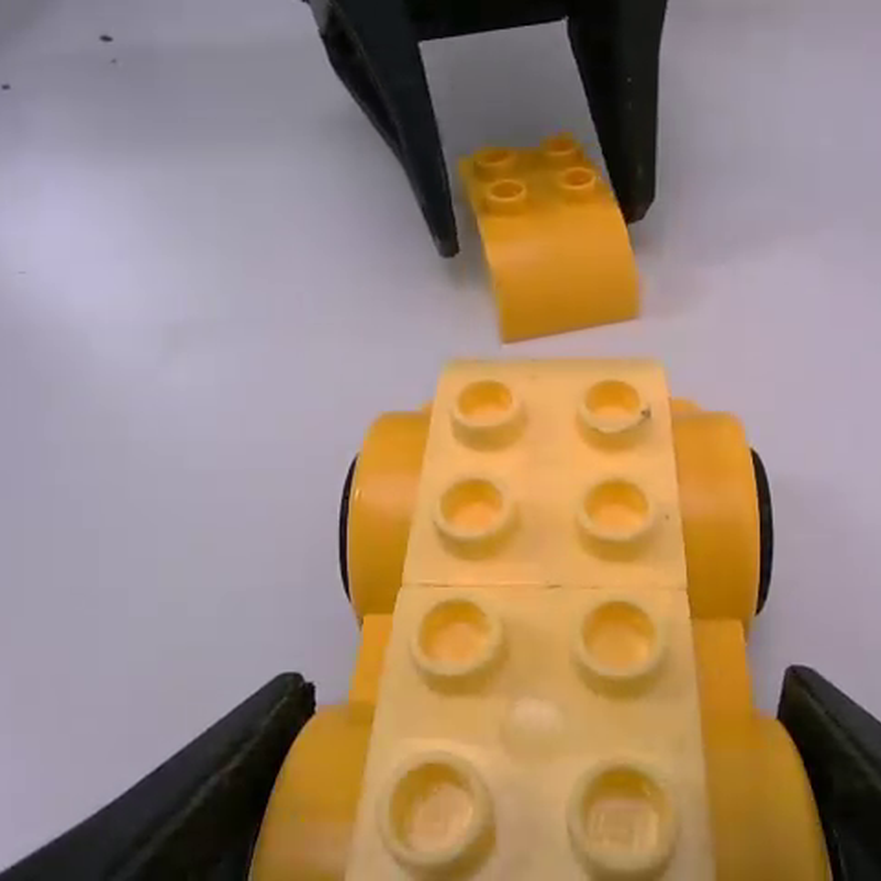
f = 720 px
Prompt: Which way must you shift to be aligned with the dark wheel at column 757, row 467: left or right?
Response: Right.

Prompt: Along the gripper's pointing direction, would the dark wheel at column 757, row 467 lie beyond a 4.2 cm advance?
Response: no

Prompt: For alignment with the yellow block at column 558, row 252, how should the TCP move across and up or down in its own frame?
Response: Move the gripper 0.3 cm to the right and 4.3 cm up.

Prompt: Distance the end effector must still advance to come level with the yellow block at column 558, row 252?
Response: Close to 8.9 cm.

